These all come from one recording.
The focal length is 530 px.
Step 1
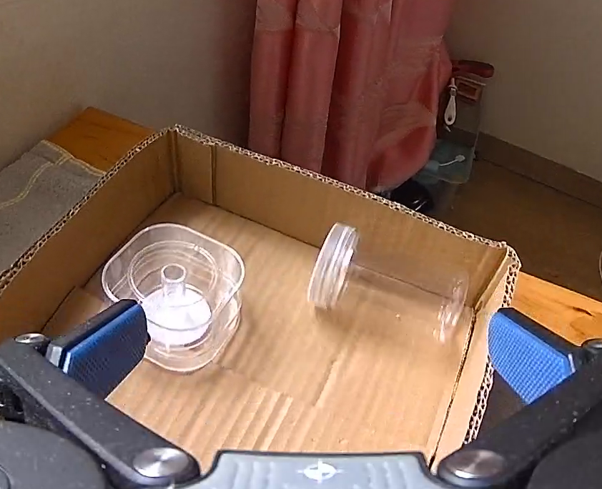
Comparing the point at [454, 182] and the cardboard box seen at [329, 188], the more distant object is the point at [454, 182].
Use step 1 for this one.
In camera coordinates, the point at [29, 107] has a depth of 42.9 cm.
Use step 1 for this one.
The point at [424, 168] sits 109.3 cm from the camera.
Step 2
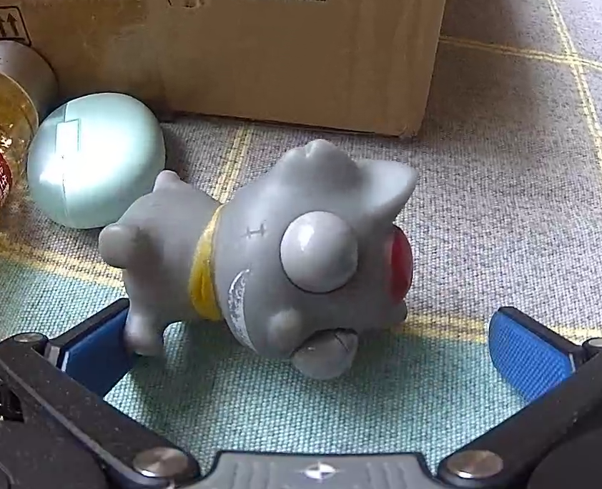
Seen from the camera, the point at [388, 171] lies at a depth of 11.3 cm.
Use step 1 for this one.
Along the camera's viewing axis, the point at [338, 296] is 33.3 cm out.
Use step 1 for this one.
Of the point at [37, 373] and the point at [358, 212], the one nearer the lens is the point at [37, 373].
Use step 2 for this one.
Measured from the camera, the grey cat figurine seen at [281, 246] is 10.5 cm away.
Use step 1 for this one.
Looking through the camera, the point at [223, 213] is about 39.4 cm away.
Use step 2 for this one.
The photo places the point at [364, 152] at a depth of 19.6 cm.
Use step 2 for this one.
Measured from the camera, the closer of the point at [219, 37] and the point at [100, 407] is the point at [100, 407].
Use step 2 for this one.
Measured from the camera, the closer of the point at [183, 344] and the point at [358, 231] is the point at [358, 231].
